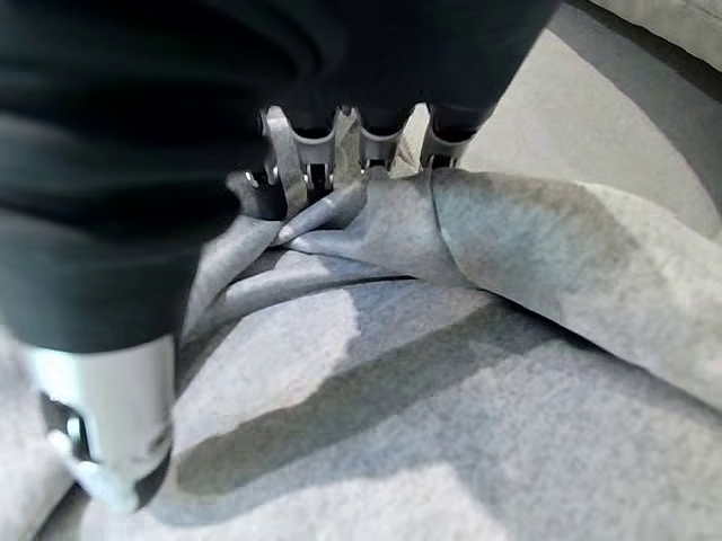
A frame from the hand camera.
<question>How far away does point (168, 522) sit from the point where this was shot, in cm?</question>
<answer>9.6</answer>
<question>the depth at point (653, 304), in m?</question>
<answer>0.086</answer>
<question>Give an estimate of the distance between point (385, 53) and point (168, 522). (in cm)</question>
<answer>12.2</answer>
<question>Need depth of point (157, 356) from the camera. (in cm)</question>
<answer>6.6</answer>
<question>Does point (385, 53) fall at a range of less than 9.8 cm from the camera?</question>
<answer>yep</answer>
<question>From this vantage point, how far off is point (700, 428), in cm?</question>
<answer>8.2</answer>
